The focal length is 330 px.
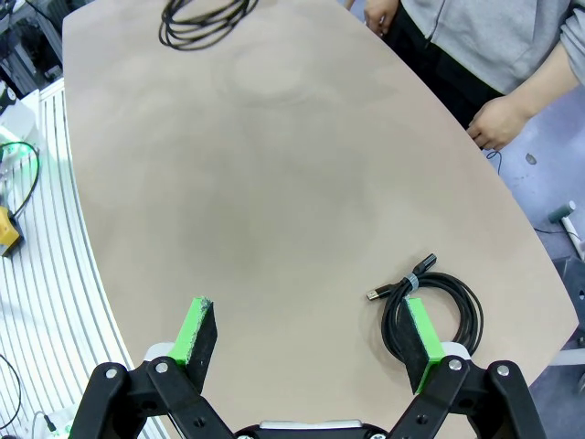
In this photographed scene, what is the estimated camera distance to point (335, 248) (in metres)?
0.408

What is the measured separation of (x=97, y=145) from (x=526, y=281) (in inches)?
27.50

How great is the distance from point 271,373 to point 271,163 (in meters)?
0.273

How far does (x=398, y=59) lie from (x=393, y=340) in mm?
483

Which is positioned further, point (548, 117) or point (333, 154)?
point (548, 117)

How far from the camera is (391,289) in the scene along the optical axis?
15.06 inches

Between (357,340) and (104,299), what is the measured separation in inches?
17.26

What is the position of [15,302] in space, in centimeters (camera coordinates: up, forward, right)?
(-15.6, 49.4, -58.0)

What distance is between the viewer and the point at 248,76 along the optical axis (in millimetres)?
504

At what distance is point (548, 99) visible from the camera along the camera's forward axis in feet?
1.387

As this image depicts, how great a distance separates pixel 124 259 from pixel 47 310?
11.73 inches

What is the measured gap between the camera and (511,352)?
1.192 ft

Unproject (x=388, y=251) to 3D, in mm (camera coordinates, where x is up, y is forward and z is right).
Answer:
(-32, 408, 121)

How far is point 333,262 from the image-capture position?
1.318 feet

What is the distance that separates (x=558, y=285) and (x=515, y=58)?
393 millimetres

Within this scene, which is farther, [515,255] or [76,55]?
[76,55]

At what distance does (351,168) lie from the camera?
1.470 ft

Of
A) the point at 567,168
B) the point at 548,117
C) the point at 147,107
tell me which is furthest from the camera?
the point at 548,117

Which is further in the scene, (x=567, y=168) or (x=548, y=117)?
(x=548, y=117)

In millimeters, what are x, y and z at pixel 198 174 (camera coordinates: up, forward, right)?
(73, 438, -132)

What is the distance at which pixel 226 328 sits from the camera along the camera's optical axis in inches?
14.57

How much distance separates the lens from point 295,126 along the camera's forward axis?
470 mm

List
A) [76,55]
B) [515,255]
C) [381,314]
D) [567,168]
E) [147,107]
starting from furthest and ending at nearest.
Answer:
[567,168]
[76,55]
[147,107]
[515,255]
[381,314]
